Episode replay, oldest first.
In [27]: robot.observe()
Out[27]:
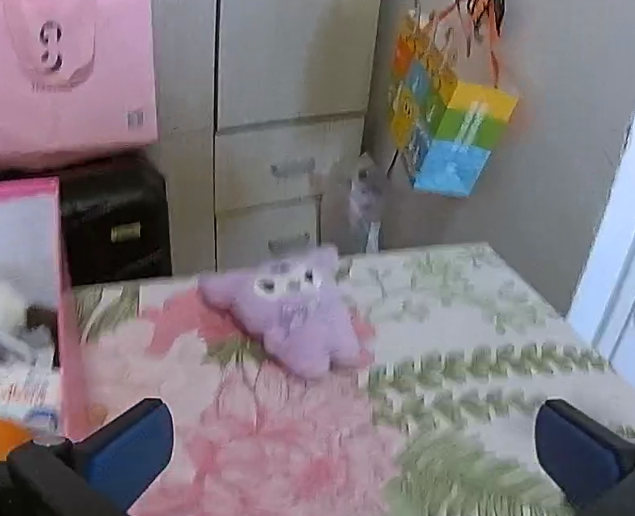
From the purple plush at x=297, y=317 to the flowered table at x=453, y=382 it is 12 cm.
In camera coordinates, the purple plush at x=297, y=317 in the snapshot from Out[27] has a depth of 39 cm.
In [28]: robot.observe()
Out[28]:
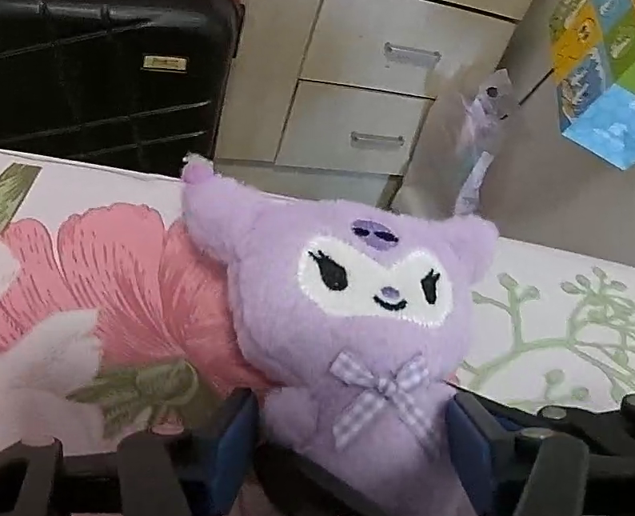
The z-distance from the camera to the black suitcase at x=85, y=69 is 61 cm.
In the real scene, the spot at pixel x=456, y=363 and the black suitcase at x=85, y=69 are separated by 59 cm, point to point.
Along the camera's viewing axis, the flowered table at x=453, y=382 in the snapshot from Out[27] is 40 cm out.
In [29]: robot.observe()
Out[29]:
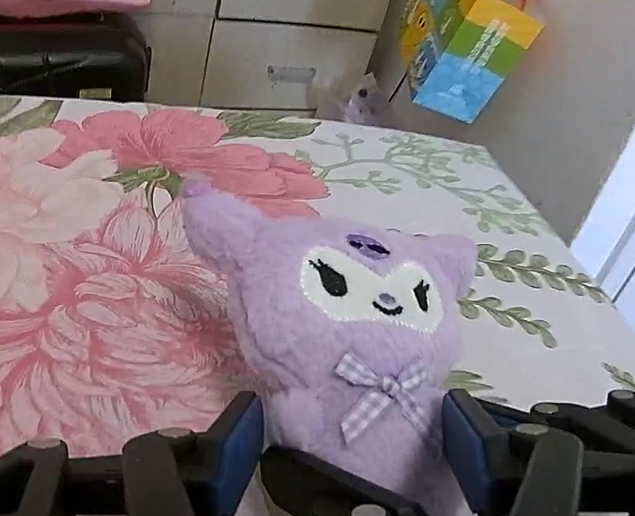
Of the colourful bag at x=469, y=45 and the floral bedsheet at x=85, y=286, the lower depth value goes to the floral bedsheet.
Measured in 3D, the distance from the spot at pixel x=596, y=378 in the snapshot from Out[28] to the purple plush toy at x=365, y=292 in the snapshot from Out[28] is 12 cm.
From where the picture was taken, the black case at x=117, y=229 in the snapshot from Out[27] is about 88 cm away.
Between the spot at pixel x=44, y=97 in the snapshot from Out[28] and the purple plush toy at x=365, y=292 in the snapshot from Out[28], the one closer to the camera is the purple plush toy at x=365, y=292 in the snapshot from Out[28].
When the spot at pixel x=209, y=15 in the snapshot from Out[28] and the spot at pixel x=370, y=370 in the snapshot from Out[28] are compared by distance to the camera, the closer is the spot at pixel x=370, y=370 in the snapshot from Out[28].
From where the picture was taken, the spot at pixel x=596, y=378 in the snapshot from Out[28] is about 22 cm away.
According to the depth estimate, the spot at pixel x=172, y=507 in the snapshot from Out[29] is 8 cm from the camera.
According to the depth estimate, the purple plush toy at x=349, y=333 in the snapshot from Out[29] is 16 cm from the camera.
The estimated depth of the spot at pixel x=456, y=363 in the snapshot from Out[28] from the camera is 17 cm.
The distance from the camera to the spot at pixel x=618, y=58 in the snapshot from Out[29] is 63 cm.
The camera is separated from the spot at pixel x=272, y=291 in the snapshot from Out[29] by 16 cm.
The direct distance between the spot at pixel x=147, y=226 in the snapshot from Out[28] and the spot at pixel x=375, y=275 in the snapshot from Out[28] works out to 9 cm.
